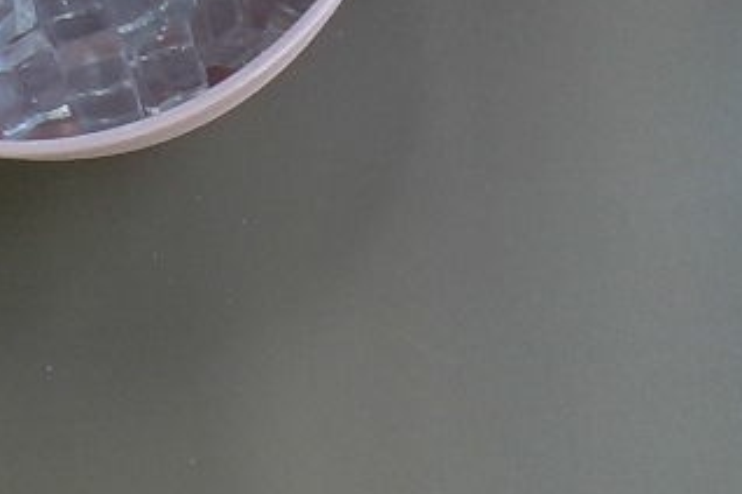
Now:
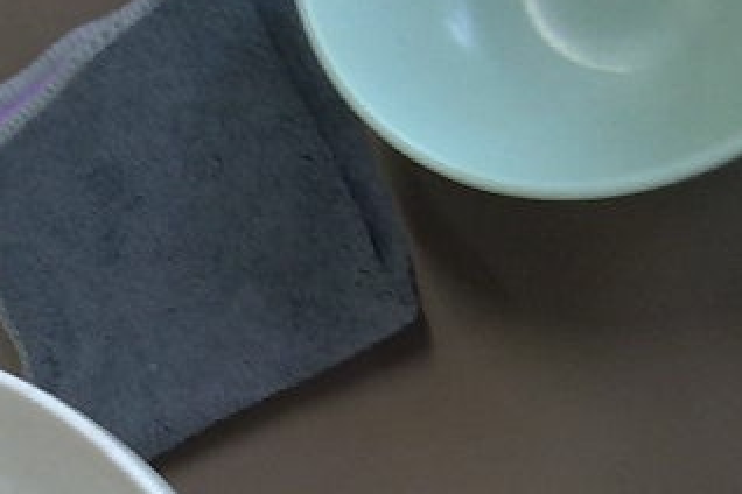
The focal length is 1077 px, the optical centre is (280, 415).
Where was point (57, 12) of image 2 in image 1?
out of view
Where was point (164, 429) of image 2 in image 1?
out of view
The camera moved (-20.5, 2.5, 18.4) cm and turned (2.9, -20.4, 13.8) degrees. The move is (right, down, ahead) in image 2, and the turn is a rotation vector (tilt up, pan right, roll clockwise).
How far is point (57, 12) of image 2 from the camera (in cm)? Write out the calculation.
In image 1: out of view, so can't triangulate
Depth by eye ≈ 34.1 cm
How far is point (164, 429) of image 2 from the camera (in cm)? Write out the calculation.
In image 1: out of view, so can't triangulate
Depth by eye ≈ 31.6 cm
